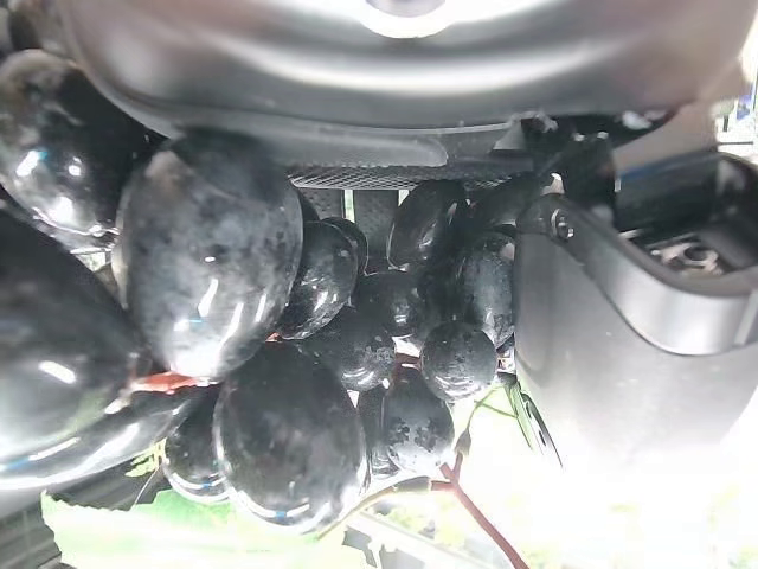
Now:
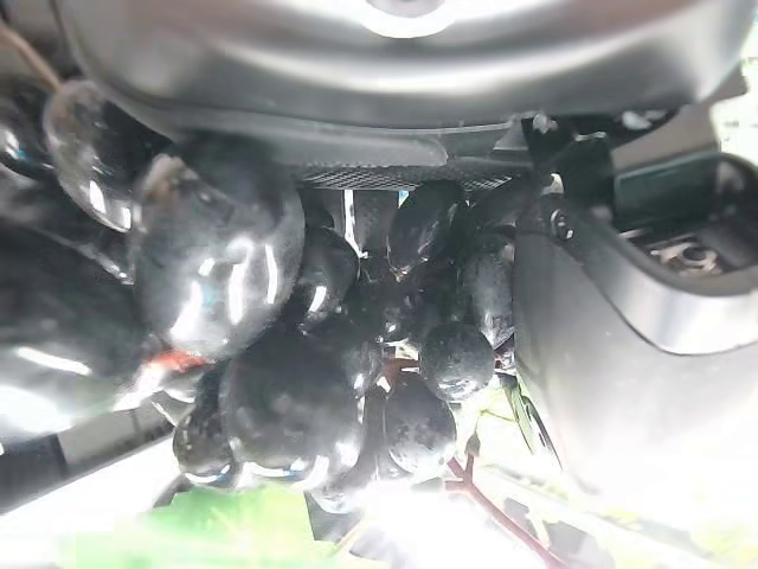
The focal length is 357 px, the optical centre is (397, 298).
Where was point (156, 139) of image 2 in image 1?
on the gripper
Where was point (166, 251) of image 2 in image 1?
moved
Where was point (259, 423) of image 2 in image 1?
moved
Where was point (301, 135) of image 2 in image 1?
on the gripper
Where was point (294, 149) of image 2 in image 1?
on the gripper
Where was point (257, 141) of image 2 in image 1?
on the gripper
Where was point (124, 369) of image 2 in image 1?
on the gripper
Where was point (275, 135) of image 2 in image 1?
on the gripper
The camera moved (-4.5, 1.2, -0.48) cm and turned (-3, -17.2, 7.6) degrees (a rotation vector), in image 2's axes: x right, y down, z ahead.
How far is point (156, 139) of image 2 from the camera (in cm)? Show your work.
In image 1: it moves with the camera, so can't triangulate
Depth by eye ≈ 7.0 cm
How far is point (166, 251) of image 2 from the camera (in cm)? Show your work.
In image 1: it moved, so can't triangulate
Depth by eye ≈ 6.1 cm
